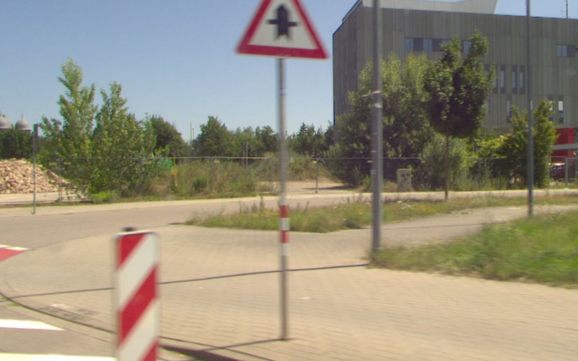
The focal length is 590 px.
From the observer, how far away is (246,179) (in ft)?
109

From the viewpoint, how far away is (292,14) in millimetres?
4822

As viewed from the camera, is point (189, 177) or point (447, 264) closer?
point (447, 264)

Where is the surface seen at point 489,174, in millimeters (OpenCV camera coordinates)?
(12769, -383, 36359)

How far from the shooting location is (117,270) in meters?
9.15

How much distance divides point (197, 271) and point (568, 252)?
17.1 ft

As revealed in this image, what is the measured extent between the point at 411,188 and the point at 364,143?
197 inches

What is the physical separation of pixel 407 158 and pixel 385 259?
30180 mm

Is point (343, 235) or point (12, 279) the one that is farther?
point (343, 235)

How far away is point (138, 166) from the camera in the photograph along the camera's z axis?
29.5 m

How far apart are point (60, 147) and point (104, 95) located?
10.2 feet

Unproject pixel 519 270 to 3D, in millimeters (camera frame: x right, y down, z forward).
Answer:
(2823, 1054, 6984)

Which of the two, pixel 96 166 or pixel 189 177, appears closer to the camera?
pixel 96 166

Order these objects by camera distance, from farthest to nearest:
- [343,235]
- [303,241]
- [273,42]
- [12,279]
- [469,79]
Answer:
[469,79], [343,235], [303,241], [12,279], [273,42]

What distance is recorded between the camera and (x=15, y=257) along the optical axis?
11.4 metres

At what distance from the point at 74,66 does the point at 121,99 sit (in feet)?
8.13

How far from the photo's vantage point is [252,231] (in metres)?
14.7

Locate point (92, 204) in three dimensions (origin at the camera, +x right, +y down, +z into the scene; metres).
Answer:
(-8.64, 1.02, 27.27)

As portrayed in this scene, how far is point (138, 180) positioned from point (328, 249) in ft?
68.0

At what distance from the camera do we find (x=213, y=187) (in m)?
31.0

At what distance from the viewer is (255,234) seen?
44.9ft

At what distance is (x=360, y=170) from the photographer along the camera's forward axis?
121 feet

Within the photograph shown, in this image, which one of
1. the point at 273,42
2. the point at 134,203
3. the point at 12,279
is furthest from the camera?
the point at 134,203
